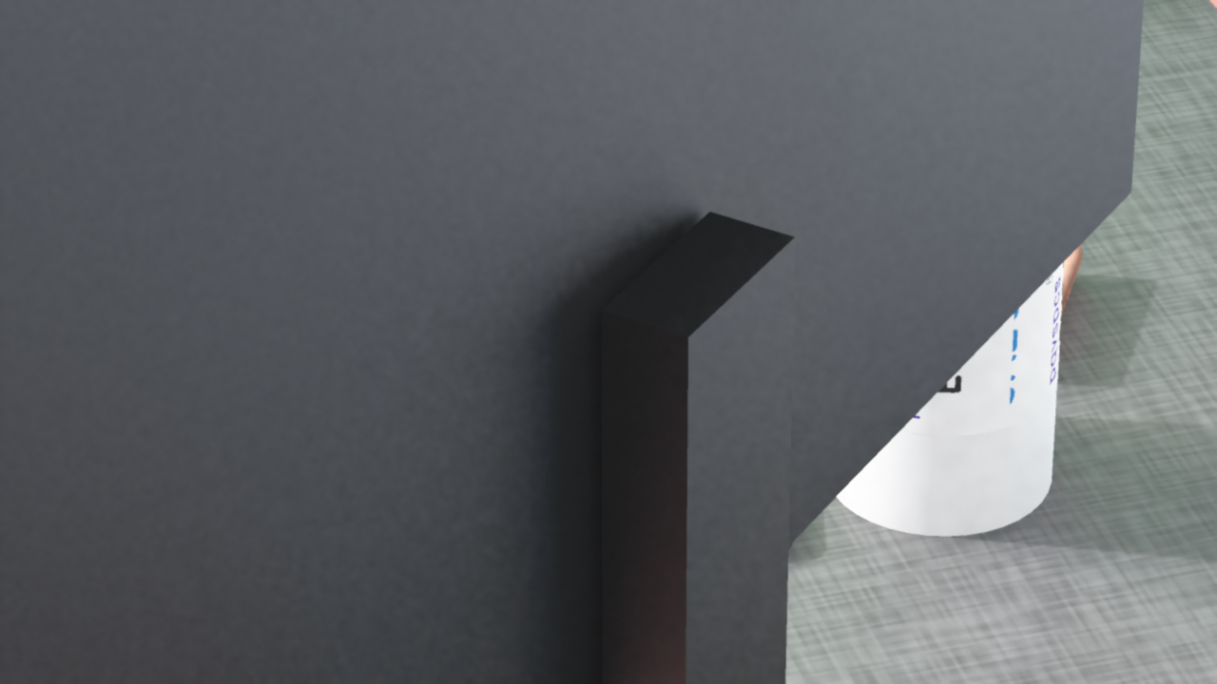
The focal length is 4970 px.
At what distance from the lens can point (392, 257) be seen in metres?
1.14

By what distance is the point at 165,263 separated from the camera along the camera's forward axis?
1051 millimetres

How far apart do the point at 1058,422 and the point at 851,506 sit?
0.09 m

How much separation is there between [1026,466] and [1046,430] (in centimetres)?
1.4

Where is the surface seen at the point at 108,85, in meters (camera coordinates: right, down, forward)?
(-0.102, -0.052, 1.011)

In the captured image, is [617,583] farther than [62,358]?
Yes

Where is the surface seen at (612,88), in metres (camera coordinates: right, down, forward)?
(0.001, -0.062, 1.213)

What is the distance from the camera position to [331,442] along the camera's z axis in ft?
3.73

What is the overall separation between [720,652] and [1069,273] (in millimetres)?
485

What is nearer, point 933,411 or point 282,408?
point 282,408

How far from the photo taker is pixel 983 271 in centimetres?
145.9

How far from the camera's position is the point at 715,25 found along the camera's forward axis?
1.25 meters

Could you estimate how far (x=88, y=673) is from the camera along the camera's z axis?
3.509ft

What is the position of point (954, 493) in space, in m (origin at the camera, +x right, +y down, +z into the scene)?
(0.114, 0.050, 1.634)

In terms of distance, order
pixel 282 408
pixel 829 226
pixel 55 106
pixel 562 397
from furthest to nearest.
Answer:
pixel 829 226 > pixel 562 397 > pixel 282 408 > pixel 55 106

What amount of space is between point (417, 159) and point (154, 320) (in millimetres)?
105

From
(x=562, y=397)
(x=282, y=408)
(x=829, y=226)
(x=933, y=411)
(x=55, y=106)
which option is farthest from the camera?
(x=933, y=411)

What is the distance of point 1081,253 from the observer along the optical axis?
5.803 feet

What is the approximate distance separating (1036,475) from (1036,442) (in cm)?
1.4

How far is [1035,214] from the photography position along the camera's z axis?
1.48 m

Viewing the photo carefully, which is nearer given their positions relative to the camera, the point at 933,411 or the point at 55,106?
the point at 55,106

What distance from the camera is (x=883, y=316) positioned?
140.2 cm

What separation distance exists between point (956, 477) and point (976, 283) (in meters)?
0.18
